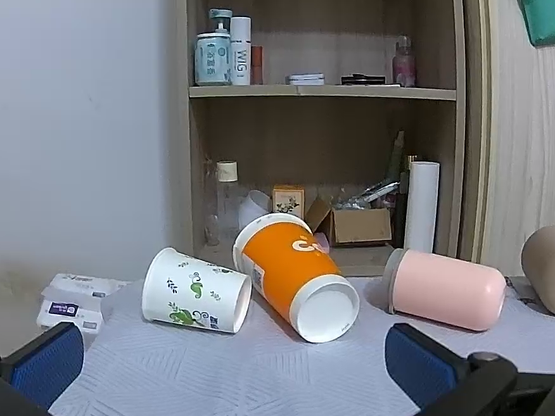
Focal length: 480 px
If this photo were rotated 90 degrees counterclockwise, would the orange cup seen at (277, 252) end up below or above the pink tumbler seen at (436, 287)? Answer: Below.
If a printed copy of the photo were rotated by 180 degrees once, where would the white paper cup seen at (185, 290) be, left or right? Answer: Right.
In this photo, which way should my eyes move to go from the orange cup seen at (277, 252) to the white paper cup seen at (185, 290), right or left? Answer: Left.
